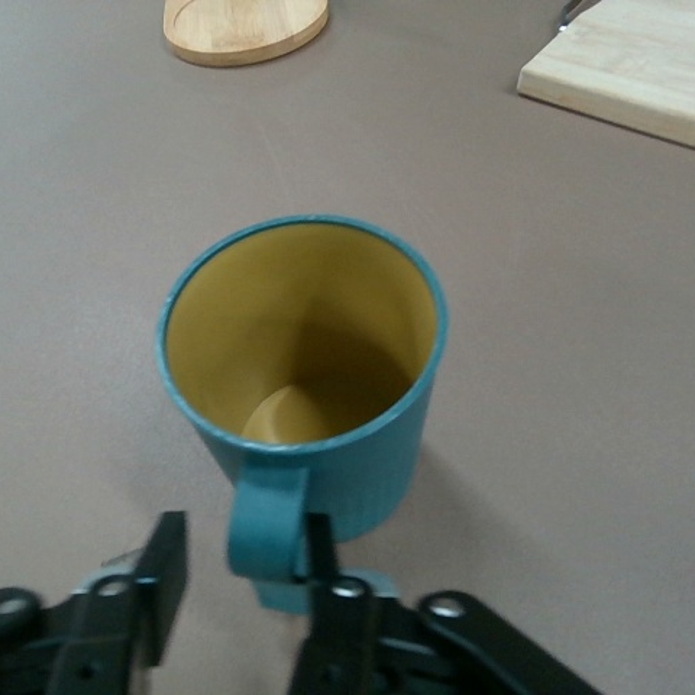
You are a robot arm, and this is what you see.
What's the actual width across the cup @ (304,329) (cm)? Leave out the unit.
6.7

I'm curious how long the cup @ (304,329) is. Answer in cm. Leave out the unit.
11.5

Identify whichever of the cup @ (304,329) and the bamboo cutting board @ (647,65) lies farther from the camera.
bamboo cutting board

